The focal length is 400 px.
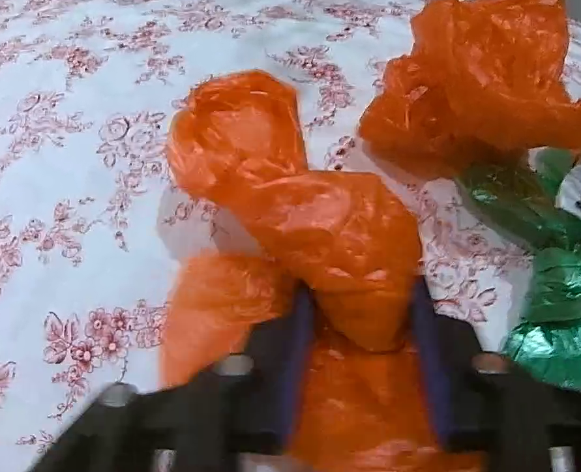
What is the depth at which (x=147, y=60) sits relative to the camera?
0.22 metres

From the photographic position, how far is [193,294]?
0.438 feet

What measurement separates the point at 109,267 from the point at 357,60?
173 millimetres

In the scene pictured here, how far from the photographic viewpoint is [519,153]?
165mm

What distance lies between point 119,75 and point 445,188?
0.19 meters

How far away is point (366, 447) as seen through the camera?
94 mm

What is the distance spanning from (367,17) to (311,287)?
0.713 ft

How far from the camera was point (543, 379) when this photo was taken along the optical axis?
0.11 metres

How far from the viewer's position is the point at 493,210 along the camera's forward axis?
0.15 metres

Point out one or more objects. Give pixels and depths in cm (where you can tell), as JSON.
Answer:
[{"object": "floral tablecloth", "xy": [7, 158]}, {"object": "twisted orange bag", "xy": [294, 191], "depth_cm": 11.6}]

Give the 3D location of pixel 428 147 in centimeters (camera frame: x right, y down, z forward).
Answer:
(5.5, -3.6, 15.3)

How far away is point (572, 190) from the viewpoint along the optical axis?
113 millimetres

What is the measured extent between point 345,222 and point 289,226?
0.02m

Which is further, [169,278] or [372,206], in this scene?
[169,278]

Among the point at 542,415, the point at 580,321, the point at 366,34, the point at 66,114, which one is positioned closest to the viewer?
the point at 542,415

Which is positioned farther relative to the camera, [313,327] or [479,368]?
[313,327]

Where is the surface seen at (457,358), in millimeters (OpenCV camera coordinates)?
(36, 28, 81)

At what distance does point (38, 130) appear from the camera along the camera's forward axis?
0.19 m
